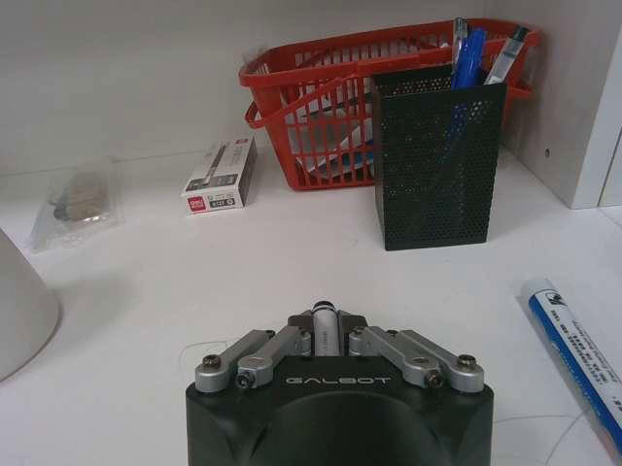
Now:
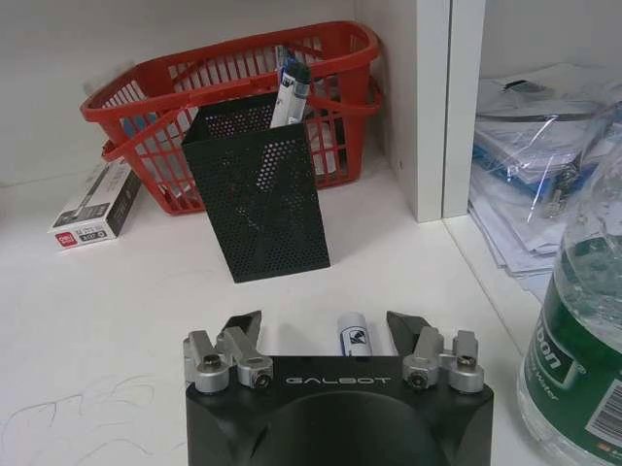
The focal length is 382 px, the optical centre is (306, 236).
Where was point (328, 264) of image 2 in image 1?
[484, 239]
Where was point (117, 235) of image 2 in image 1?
[244, 204]
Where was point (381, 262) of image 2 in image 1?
[541, 242]
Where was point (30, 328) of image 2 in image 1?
[177, 278]
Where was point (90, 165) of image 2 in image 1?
[203, 145]
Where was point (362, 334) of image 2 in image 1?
[559, 297]
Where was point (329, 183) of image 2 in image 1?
hidden
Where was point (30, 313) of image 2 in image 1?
[173, 264]
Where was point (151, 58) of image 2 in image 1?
[278, 45]
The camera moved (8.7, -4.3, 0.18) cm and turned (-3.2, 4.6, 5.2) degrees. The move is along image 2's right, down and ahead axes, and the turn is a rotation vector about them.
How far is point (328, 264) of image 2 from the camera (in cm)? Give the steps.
In image 1: (484, 239)
Lens distortion: small
Without the rotation = (484, 239) rotated by (3.2, -4.6, -5.2) degrees = (447, 204)
Parallax in x = 447 - 328 = 119 px
Pixels from centre = 447 - 306 = 141 px
Depth = (focal length * move right - pixels from centre * move ahead) / parallax = (382 * 8.7 - 141 * 0.18) / 119 = (3323.4 - 25.38) / 119 = 3298.02 / 119 = 27.7 cm
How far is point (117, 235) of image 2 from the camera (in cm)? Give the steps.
In image 1: (244, 204)
Lens distortion: small
Without the rotation = (244, 204) rotated by (3.2, -4.6, -5.2) degrees = (208, 189)
Parallax in x = 208 - 117 = 91 px
Pixels from centre = 208 - 306 = -98 px
Depth = (focal length * move right - pixels from centre * move ahead) / parallax = (382 * 8.7 - (-98) * 0.18) / 91 = (3323.4 - (-17.64)) / 91 = 3341.04 / 91 = 36.7 cm
